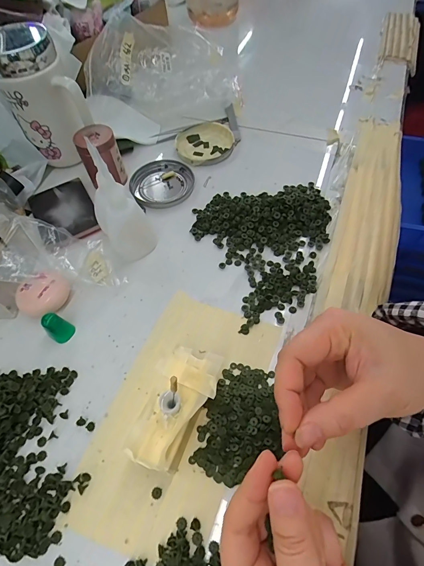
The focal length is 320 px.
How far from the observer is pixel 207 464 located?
0.239 metres

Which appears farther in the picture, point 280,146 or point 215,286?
point 280,146

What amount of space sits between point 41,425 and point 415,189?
3.401 ft

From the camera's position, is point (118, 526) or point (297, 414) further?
point (118, 526)

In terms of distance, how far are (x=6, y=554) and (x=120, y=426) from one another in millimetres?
103

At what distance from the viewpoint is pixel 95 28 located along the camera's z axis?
468 mm

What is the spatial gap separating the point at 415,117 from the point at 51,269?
46.80 inches

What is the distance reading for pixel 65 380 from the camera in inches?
10.87

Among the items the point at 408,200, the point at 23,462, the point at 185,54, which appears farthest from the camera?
the point at 408,200

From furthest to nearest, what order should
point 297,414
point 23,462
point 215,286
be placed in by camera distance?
point 215,286, point 23,462, point 297,414

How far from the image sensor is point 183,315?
306 millimetres

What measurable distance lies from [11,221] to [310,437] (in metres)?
0.313

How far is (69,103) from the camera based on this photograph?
36.9 cm

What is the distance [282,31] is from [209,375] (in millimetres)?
1175

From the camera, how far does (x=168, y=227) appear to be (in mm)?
367

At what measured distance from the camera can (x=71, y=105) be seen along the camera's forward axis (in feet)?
1.212

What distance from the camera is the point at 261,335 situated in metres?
0.292

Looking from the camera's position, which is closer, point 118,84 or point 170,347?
point 170,347

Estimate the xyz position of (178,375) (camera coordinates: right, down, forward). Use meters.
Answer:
(-0.026, 0.070, 0.244)

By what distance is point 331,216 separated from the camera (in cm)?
36.2

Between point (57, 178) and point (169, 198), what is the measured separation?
164 millimetres

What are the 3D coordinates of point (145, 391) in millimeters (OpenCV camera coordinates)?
(-56, 92, 271)

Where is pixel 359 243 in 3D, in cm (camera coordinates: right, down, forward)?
(15.4, -4.1, 33.5)
